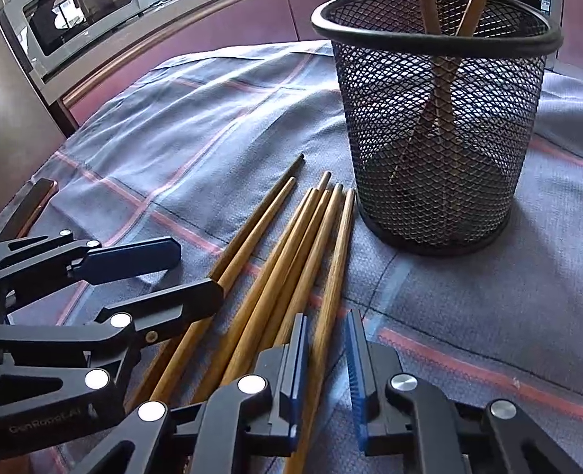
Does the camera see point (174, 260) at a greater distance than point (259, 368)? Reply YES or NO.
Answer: YES
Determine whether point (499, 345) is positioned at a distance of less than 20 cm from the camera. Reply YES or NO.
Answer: YES
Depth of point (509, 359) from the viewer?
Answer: around 9.6 cm
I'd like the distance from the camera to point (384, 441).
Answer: around 6.5 cm
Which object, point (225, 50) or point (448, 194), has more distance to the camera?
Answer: point (225, 50)
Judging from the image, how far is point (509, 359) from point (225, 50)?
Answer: around 42.5 cm
